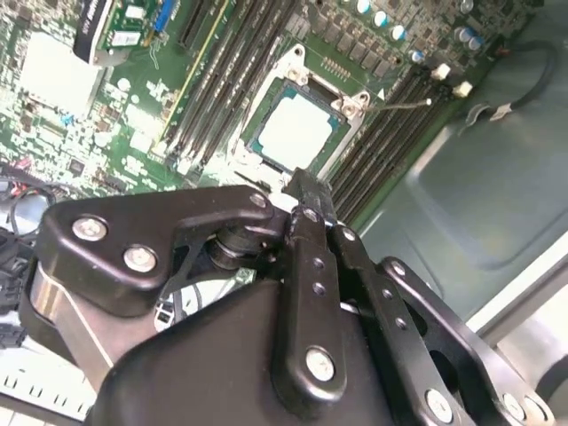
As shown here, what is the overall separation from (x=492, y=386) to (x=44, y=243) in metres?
0.104

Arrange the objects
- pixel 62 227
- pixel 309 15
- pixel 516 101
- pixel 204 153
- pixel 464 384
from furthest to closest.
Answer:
pixel 204 153 > pixel 309 15 > pixel 516 101 > pixel 464 384 > pixel 62 227

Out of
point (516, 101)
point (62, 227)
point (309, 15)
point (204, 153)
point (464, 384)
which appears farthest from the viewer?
point (204, 153)

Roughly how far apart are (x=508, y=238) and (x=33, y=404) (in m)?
0.352

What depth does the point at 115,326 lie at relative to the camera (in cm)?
6.4

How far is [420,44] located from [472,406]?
0.225 metres

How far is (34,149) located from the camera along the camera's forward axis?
0.270 m

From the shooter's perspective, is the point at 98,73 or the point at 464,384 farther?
the point at 98,73

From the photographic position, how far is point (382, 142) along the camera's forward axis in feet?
0.865

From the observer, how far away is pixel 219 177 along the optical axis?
0.918ft

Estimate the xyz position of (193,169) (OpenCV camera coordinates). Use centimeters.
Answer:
(-6.7, -3.1, 26.2)

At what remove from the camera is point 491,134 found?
217 mm

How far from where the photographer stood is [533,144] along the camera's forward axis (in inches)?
7.07

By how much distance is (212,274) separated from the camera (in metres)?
0.107

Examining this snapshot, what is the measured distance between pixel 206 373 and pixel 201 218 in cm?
4.3

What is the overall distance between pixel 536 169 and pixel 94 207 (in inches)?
7.39

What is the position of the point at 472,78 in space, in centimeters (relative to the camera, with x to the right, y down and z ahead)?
(13.5, -9.5, 24.8)

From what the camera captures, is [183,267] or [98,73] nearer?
[183,267]

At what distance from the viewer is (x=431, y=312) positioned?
4.11 inches

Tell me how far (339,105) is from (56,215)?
0.717 feet

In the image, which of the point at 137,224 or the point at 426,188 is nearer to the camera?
the point at 137,224

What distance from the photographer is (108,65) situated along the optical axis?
0.203m

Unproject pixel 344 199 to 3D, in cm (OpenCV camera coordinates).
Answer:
(5.1, -1.0, 28.7)
